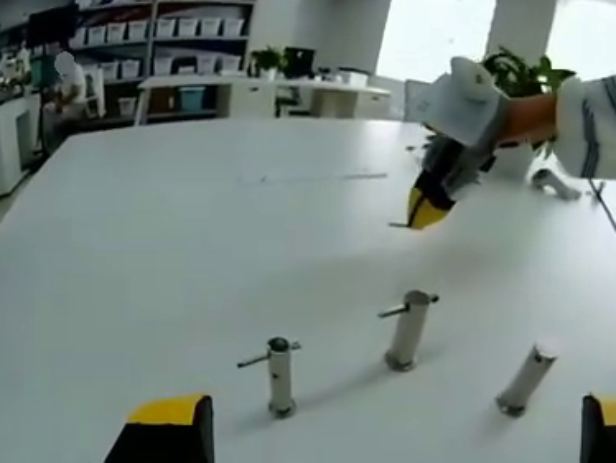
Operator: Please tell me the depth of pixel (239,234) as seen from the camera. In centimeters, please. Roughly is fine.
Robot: 42
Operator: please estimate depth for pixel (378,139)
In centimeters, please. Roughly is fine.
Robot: 99
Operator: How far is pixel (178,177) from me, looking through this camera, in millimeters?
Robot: 589
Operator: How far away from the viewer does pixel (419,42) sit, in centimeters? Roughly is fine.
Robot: 341
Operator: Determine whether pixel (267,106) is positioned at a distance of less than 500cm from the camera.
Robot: yes
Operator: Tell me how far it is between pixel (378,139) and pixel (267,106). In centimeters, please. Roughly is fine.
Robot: 214
